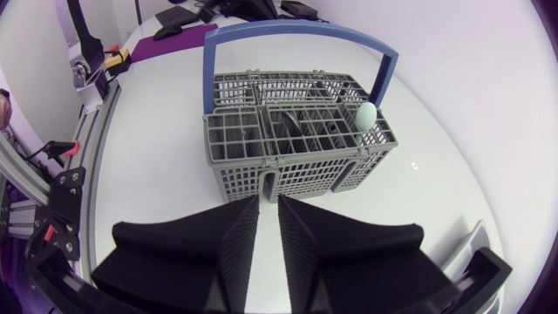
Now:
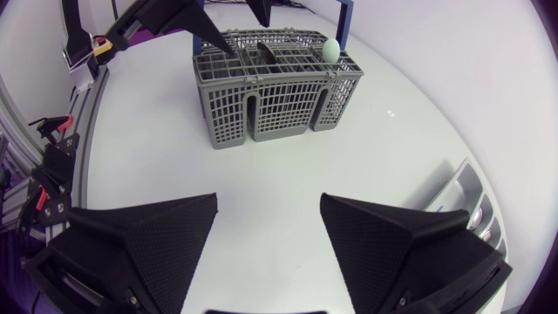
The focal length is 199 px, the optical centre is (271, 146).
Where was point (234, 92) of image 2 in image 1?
[250, 170]
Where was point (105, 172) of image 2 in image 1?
[113, 212]
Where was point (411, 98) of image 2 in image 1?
[437, 143]
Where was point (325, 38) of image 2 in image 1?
[359, 90]
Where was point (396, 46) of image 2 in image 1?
[426, 81]
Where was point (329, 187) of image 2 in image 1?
hidden
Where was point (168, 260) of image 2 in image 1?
on the gripper
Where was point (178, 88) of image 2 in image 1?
[191, 123]
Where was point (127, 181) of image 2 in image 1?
hidden
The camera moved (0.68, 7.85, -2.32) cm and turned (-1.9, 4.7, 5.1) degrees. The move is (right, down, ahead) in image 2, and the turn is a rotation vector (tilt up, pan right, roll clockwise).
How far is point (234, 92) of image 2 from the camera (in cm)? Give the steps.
Match in image 1: (250, 170)
Lens distortion: small
With the camera's turn undone = (250, 170) rotated by (1.9, -4.7, -5.1) degrees = (235, 166)
Parallax in y = 166 - 92 = 74 px
Pixels from centre = 166 - 146 = 20 px
Depth = (focal length · move down - pixels from centre · move ahead) / parallax = (199 · 7.85 - 20 · (-2.32)) / 74 = (1562.15 - (-46.4)) / 74 = 1608.55 / 74 = 21.7 cm
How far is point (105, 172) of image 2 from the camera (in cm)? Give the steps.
Match in image 1: (113, 212)
Lens distortion: too large to triangulate
Estimated depth ≈ 23.5 cm
